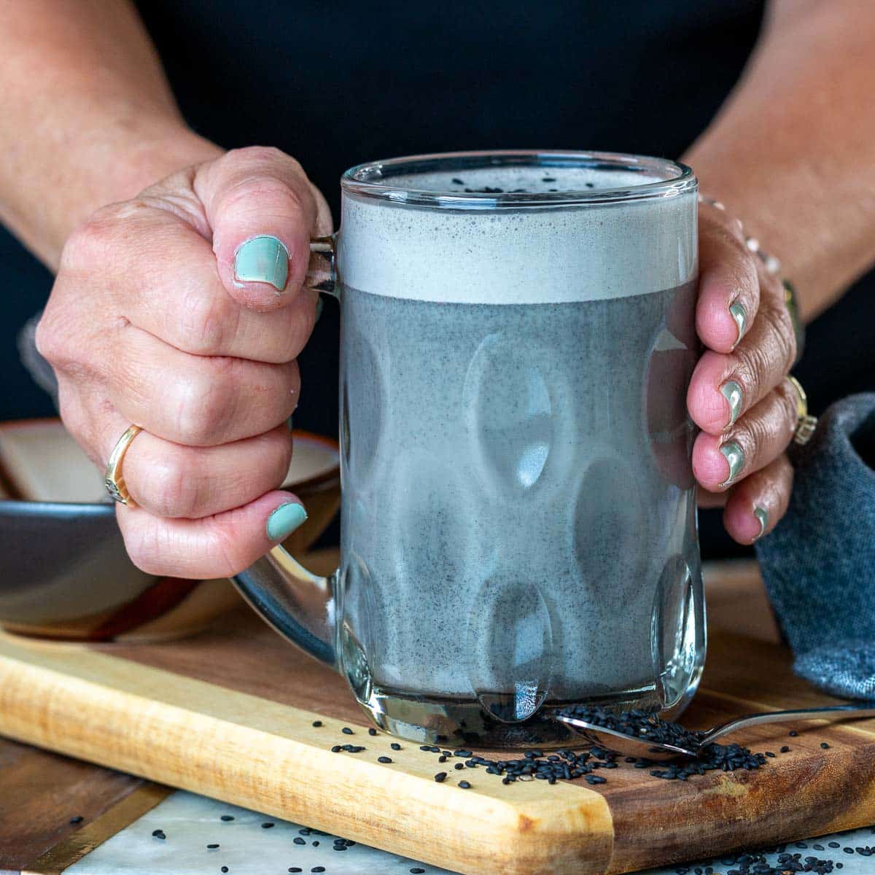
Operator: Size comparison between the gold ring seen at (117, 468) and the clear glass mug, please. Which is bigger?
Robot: The clear glass mug
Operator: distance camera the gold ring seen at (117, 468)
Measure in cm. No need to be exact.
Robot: Approximately 46 cm
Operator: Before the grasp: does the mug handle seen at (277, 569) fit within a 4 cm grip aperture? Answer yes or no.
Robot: Yes
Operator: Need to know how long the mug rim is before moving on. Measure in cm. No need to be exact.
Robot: Approximately 8 cm
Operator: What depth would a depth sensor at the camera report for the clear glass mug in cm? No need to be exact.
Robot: Approximately 43 cm
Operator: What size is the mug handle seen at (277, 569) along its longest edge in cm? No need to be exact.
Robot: Approximately 10 cm
